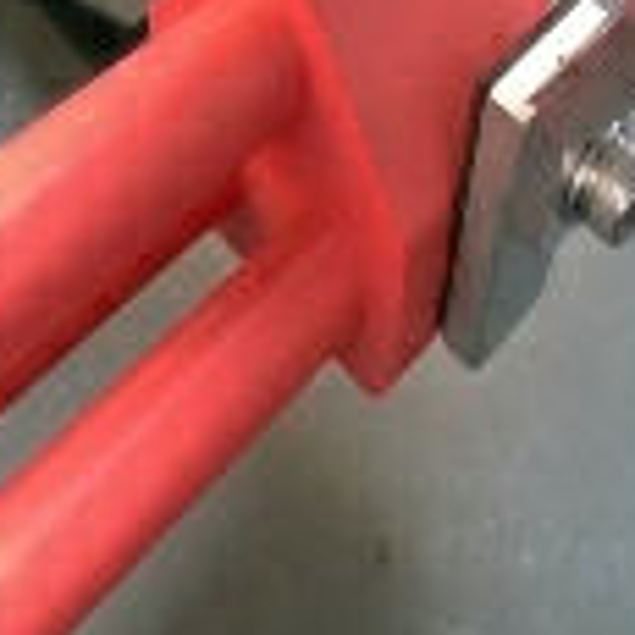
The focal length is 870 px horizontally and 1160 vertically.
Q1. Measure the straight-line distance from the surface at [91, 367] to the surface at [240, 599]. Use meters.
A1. Just about 0.061 metres.

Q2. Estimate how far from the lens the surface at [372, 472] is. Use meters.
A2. About 0.204 metres from the camera.

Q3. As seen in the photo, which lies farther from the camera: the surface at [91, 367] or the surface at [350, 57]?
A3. I'd go with the surface at [91, 367].

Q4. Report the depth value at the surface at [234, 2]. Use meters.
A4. It's 0.119 metres away.

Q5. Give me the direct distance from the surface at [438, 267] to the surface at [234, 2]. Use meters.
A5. Best guess: 0.042 metres.

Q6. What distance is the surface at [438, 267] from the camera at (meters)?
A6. Its depth is about 0.131 metres.

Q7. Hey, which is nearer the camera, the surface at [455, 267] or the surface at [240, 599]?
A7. That's the surface at [455, 267].

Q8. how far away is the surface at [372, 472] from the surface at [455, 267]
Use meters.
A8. My estimate is 0.080 metres.

